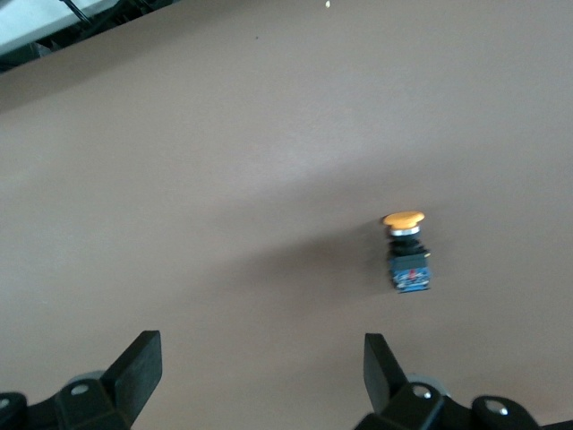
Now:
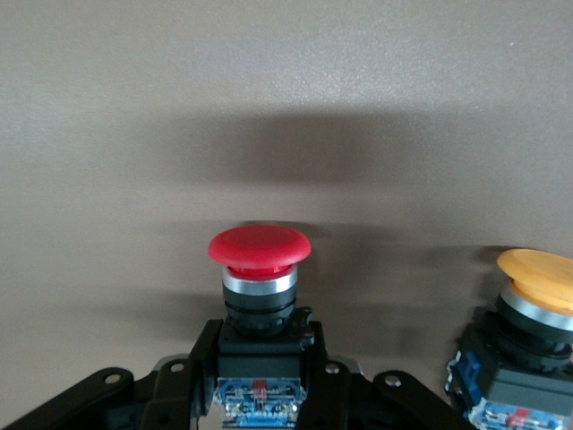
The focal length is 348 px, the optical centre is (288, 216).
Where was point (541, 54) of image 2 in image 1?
[369, 149]
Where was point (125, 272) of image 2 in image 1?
[245, 278]
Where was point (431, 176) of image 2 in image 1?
[351, 199]
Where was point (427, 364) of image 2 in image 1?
[381, 273]
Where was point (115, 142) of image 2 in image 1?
[230, 225]
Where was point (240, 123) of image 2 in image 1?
[276, 203]
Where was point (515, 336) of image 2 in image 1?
[398, 244]
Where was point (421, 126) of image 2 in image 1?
[340, 183]
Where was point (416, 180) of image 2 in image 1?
[346, 202]
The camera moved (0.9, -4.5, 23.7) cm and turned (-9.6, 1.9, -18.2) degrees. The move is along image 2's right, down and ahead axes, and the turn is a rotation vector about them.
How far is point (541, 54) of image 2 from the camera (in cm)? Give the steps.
Match in image 1: (369, 149)
Lens distortion: small
With the camera's turn undone = (369, 149) rotated by (9.6, -1.9, 18.2) degrees = (387, 116)
Disparity in x = 387 - 541 = -154 px
Pixels from centre = 387 - 288 = 99 px
Depth = (focal length * move right - pixels from centre * move ahead) / disparity = (348 * 0.9 - 99 * 23.7) / (-154) = (313.2 - 2346.3) / (-154) = -2033.1 / (-154) = 13.2 cm
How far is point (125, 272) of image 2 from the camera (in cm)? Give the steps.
Match in image 1: (245, 278)
Lens distortion: small
With the camera's turn undone = (245, 278) rotated by (9.6, -1.9, 18.2) degrees = (226, 202)
Disparity in x = 226 - 125 = 101 px
Pixels from centre = 226 - 288 = -62 px
Depth = (focal length * move right - pixels from centre * move ahead) / disparity = (348 * 0.9 - (-62) * 23.7) / 101 = (313.2 - (-1469.4)) / 101 = 1782.6 / 101 = 17.6 cm
